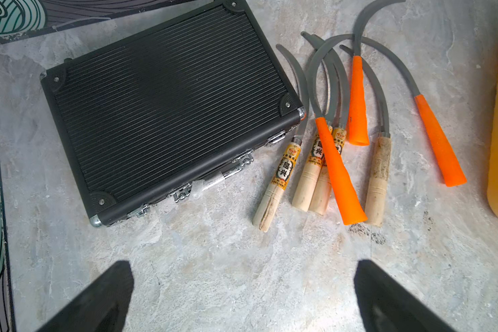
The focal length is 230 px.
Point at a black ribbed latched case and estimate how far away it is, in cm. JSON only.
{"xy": [162, 105], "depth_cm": 29.5}
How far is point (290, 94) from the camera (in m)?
0.30
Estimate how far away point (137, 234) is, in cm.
31.9
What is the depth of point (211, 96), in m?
0.30
